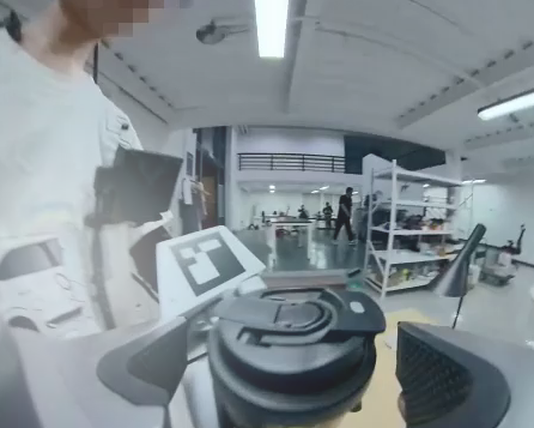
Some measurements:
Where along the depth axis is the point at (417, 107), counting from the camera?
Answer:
about 190 centimeters
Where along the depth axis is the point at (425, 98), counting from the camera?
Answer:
about 168 centimeters
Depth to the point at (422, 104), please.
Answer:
about 181 centimeters
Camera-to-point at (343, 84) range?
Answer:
about 187 centimeters
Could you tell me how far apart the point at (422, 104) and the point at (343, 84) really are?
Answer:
about 118 centimeters
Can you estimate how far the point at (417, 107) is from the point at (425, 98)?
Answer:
about 23 centimeters
